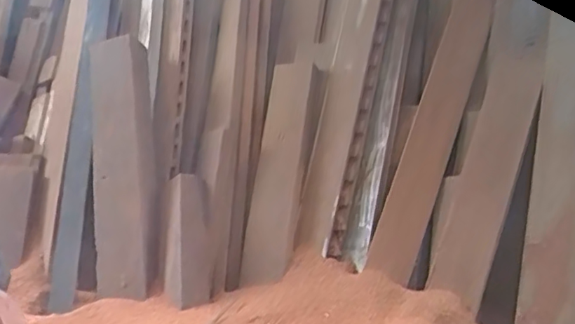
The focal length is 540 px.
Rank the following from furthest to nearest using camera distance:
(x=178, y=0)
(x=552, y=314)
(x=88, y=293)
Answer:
(x=178, y=0) > (x=88, y=293) > (x=552, y=314)

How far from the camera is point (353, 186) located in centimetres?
121.6

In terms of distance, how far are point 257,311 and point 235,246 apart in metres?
0.172

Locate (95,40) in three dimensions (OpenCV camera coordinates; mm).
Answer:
(-504, -318, 1415)

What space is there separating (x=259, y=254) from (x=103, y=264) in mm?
361

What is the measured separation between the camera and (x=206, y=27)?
139.0cm

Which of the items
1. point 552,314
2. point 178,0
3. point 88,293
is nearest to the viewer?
point 552,314

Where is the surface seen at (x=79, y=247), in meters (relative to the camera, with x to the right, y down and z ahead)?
(-0.491, 0.203, 1.279)

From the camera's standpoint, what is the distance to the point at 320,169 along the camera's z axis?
125.3cm

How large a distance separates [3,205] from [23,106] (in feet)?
0.933

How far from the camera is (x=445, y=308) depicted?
3.579 ft

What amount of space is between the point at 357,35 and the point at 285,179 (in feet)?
1.225

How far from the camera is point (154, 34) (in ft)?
4.548

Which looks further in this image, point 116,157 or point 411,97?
point 116,157

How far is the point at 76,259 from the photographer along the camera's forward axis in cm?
127.5

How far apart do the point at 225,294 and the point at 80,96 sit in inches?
24.96

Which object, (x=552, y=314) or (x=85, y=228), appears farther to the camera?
(x=85, y=228)

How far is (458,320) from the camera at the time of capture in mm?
1083

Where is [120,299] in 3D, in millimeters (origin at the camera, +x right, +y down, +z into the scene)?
(-367, 301, 1186)

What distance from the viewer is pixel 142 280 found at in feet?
3.987

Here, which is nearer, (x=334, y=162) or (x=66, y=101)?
(x=334, y=162)

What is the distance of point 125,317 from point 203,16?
76.1 centimetres

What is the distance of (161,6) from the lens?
4.609ft
